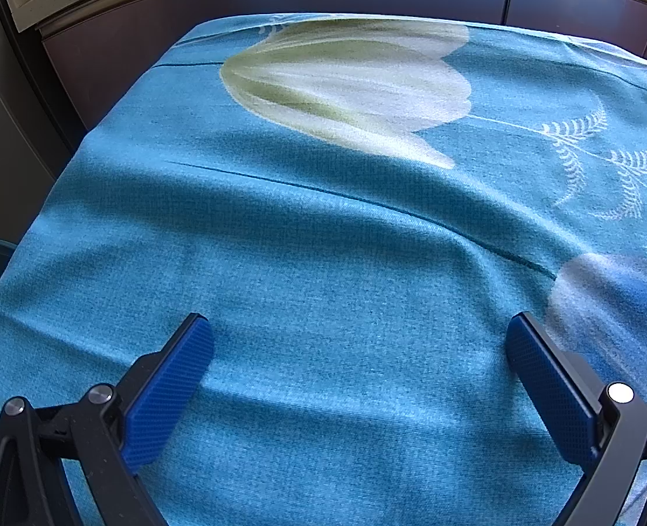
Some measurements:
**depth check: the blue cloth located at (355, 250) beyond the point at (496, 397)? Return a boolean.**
True

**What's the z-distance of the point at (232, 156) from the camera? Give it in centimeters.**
16.1 centimeters.

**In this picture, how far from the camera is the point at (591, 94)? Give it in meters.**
0.163 meters.

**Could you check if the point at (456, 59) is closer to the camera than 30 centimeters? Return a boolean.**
True

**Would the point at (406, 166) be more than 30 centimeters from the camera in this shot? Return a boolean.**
False

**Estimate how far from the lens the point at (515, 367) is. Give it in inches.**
3.9 inches.

